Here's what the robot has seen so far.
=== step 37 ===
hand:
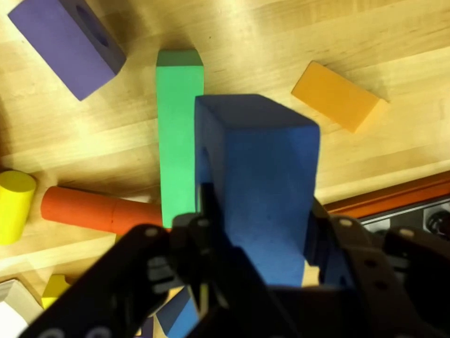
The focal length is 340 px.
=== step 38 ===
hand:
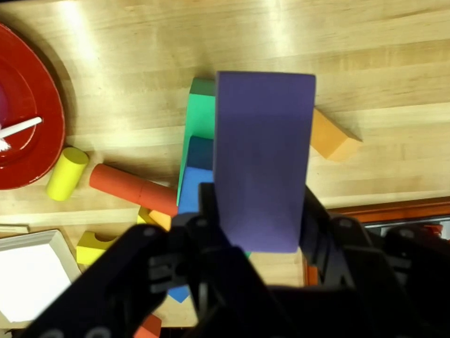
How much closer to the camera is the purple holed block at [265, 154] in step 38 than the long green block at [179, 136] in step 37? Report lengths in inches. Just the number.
5.8
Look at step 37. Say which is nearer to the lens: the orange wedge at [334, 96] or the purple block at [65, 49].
purple block
